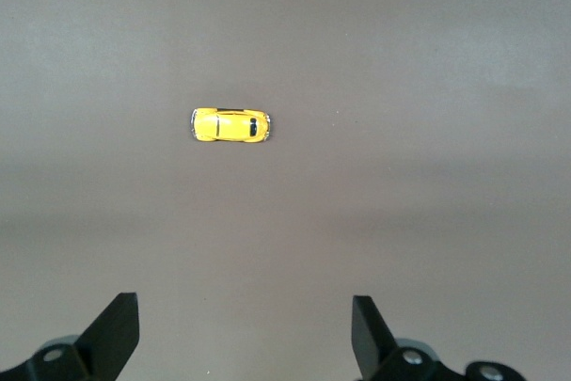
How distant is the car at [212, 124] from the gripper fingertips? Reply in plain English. The distance separating the car at [212, 124] from the fingertips is 37.3 cm.
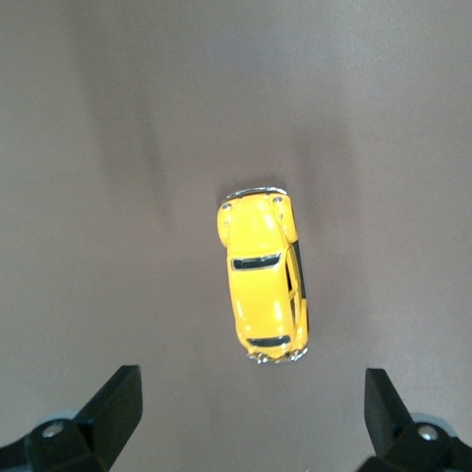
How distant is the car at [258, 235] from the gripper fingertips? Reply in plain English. The distance separating the car at [258, 235] from the fingertips is 8.1 cm.
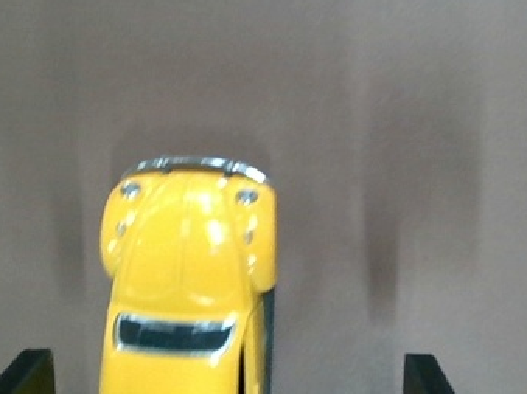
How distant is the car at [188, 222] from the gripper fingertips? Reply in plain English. The distance separating the car at [188, 222] from the fingertips is 4.4 cm.
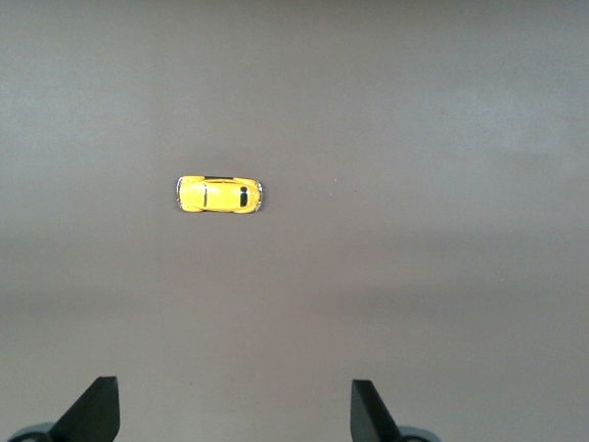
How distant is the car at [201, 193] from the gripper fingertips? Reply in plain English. The distance separating the car at [201, 193] from the fingertips is 37.1 cm.
